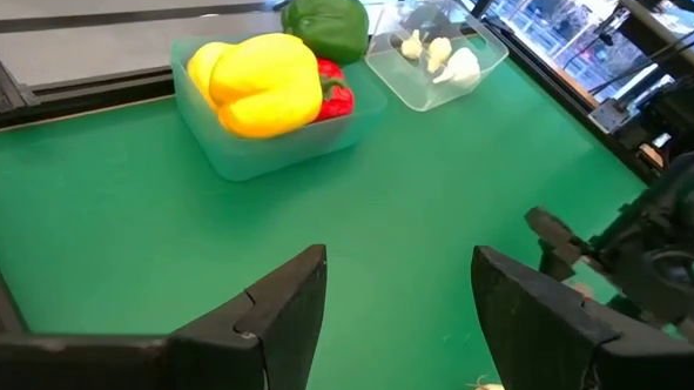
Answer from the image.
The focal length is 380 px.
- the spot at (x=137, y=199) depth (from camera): 31.0 cm
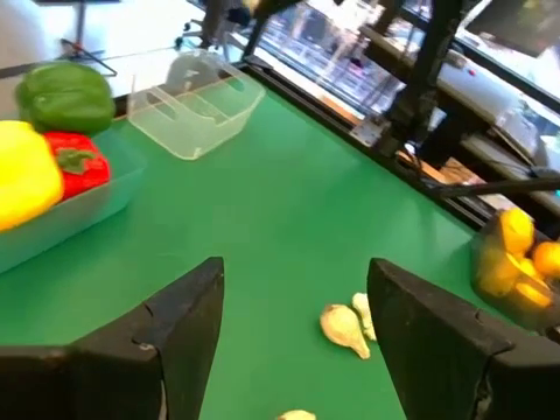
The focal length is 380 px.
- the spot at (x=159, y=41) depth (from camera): 277.3 cm
